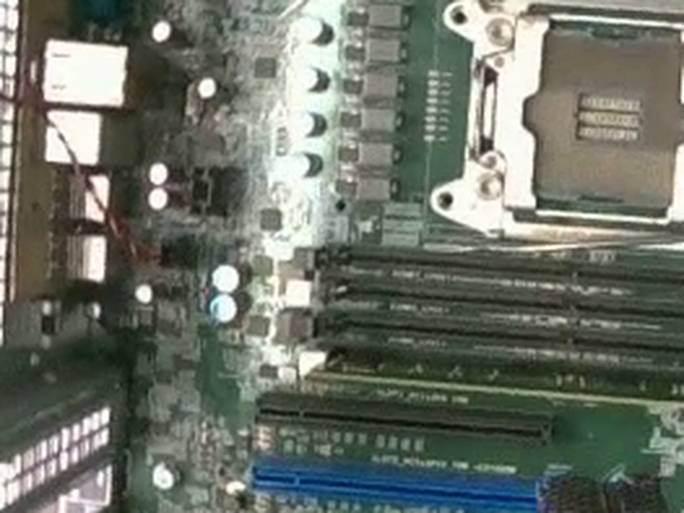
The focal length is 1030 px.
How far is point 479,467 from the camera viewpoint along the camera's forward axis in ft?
1.05

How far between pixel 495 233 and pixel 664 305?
2.19 inches

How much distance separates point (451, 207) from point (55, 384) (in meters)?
0.12

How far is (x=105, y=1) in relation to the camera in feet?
1.07

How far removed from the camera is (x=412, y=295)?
316mm

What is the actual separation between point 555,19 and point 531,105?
2.7 centimetres

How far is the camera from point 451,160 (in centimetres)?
31.3

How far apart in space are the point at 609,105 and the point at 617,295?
2.27 inches

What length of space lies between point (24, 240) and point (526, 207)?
144 mm

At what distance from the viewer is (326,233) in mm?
323

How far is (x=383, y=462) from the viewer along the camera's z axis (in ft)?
1.07

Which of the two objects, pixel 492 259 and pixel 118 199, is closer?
pixel 492 259

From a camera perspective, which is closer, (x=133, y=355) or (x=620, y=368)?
(x=620, y=368)

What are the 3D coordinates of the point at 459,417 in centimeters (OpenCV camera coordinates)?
(3.6, 4.9, 31.2)

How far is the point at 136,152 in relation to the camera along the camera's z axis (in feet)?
1.09

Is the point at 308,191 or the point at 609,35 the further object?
the point at 308,191

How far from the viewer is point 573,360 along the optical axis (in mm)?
309

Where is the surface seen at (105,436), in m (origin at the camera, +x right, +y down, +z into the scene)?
(-0.069, 0.053, 0.329)

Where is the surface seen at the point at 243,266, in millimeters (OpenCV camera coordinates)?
(-29, 3, 330)

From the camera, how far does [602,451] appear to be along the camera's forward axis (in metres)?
0.31

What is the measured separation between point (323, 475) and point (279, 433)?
0.81 inches
